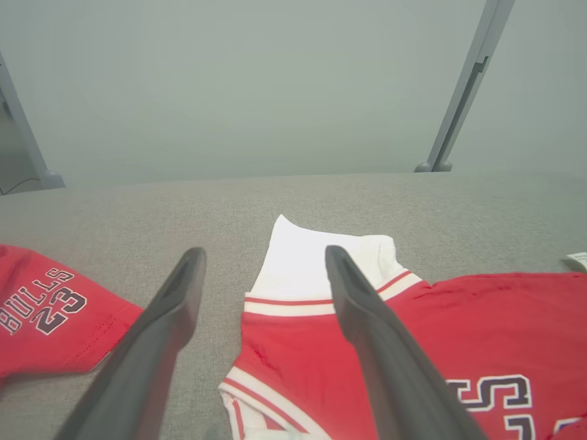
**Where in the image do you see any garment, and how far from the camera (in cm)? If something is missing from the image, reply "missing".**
<491, 330>, 25cm

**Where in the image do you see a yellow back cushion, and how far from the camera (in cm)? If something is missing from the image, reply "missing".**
missing

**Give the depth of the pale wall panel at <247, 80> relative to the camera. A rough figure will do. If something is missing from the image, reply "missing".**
64cm

